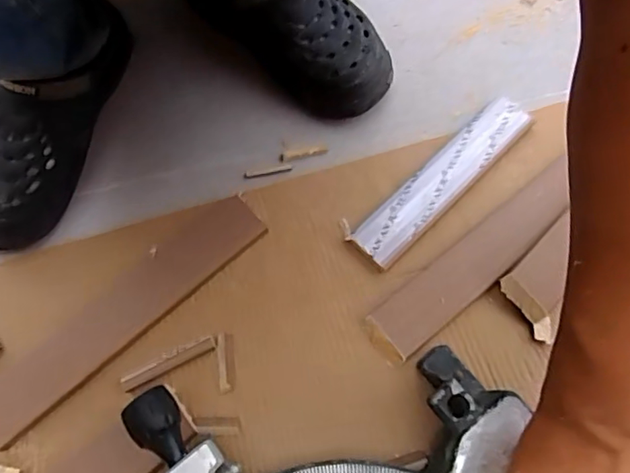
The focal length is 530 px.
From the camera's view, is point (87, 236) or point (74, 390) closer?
point (74, 390)

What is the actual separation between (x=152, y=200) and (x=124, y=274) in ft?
0.268

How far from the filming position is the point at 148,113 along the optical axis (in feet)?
1.879

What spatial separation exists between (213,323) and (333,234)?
0.144 metres

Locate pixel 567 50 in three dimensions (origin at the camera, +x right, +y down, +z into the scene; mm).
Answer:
(286, -214, 603)

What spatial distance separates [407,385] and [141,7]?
0.510 m

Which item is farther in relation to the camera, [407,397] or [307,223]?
[307,223]

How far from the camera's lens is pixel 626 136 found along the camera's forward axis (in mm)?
285

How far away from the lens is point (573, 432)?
0.337 metres

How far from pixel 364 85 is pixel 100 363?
0.369m

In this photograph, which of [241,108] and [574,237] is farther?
[241,108]

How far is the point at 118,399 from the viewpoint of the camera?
1.561 ft

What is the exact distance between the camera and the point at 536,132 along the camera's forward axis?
58.1 centimetres

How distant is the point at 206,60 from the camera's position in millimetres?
602

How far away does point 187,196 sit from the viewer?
547 mm

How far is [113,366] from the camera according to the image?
0.483 meters

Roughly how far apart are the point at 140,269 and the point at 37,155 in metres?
0.148

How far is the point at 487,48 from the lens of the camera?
0.625 m

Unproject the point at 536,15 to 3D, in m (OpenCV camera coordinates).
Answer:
(0.263, -0.266, 0.629)

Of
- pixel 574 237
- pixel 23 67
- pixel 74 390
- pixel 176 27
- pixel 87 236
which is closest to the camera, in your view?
pixel 574 237

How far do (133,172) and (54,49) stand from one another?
0.155 metres

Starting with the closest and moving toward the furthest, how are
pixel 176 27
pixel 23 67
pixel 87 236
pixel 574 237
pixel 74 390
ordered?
pixel 574 237
pixel 23 67
pixel 74 390
pixel 87 236
pixel 176 27

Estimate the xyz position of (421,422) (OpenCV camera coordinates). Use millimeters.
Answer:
(88, 156, 482)
